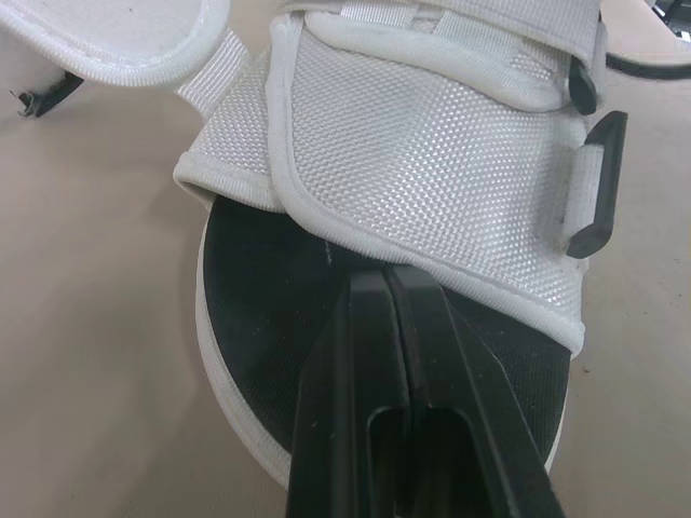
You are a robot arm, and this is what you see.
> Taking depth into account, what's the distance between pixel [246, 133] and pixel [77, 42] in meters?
0.04 m
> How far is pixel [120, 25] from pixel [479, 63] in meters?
0.09 m
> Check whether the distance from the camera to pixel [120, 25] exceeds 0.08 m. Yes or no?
yes
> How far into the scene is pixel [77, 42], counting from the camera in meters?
0.10 m
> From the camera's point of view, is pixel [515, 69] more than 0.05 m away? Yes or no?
yes
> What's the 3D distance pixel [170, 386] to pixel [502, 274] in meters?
0.08 m
